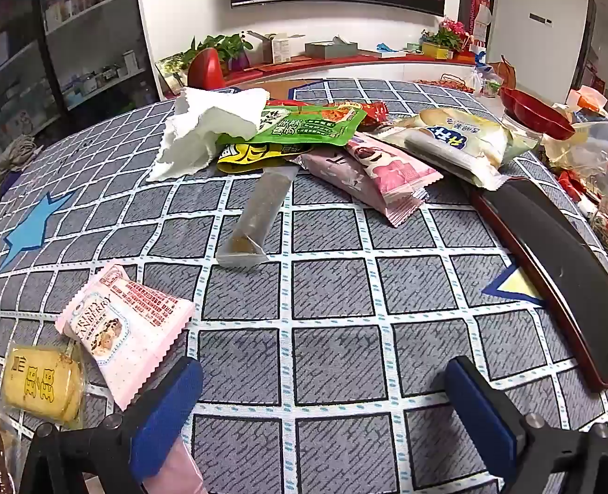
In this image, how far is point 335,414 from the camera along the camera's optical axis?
9.6 cm

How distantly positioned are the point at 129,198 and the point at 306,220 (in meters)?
0.159

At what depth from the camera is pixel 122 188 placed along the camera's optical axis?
0.225m

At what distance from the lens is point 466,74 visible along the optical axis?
171.8 cm

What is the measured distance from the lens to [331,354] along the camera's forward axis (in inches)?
4.47

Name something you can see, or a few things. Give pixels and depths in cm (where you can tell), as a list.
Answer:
- white bread pack [460,142]
- red bowl [535,109]
- green pouch [310,123]
- dark red tray [563,267]
- grey checked tablecloth [329,296]: 13.3 cm
- yellow biscuit pack [43,387]

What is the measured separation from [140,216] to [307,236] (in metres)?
0.130

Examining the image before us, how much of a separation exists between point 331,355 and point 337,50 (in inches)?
71.39

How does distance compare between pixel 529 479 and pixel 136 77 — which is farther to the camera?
pixel 136 77

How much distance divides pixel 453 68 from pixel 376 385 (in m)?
2.411

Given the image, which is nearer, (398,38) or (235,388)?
(235,388)

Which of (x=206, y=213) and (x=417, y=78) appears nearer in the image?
(x=206, y=213)

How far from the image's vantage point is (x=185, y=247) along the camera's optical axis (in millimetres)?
163

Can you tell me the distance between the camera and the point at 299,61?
144.9 centimetres

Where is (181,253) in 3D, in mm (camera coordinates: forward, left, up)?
(158, 72, -3)

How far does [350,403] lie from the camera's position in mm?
98

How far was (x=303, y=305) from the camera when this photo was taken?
5.14 inches

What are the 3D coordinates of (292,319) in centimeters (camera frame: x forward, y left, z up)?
(12.5, 0.6, -3.3)
